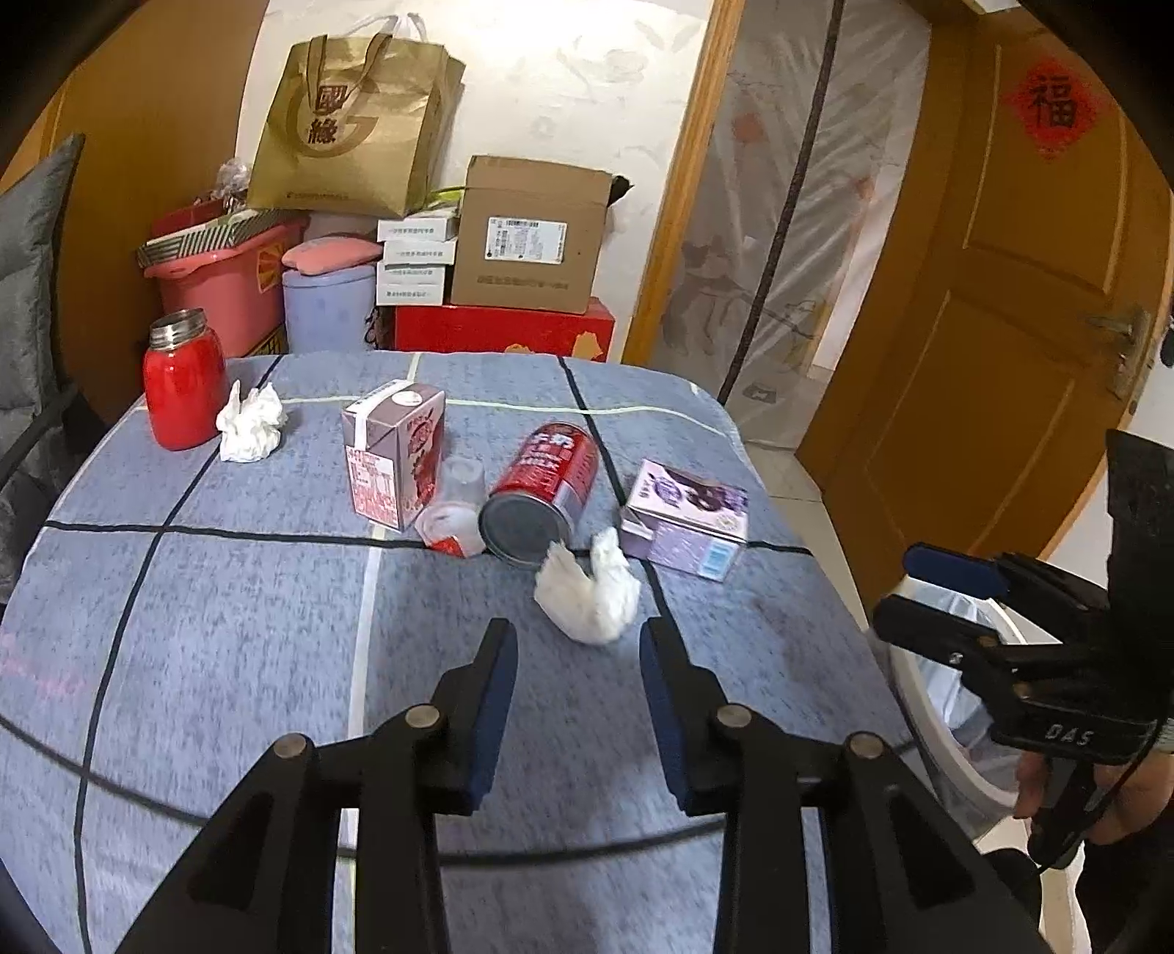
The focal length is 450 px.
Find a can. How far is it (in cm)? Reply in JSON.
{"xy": [536, 505], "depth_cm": 22.3}
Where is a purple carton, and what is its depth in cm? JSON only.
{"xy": [687, 521], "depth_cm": 24.8}
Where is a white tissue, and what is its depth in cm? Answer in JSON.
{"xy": [593, 610], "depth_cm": 20.7}
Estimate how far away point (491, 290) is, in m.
0.694
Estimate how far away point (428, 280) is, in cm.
65.4
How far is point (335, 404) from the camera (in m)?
0.334
